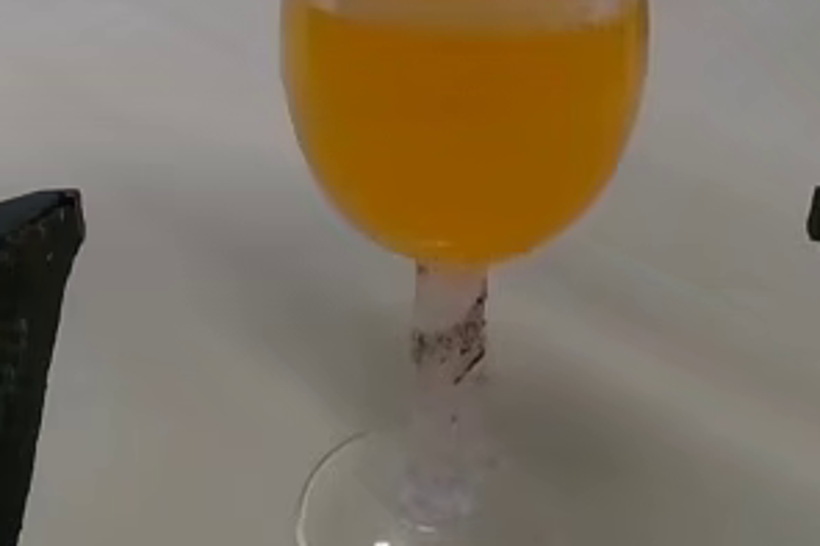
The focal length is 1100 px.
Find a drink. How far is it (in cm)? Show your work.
Pixel: (466, 92)
Opposite edges: (289, 91), (638, 91)
Span in the image = 638 - 289 = 349 px
Real span ~ 6.6 cm
Distance from the camera = focal length * real span / span in the image = 1100 * 6.6 / 349 = 20.8 cm
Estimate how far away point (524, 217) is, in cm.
20.4
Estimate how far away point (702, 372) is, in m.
0.313
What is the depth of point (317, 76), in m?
0.201
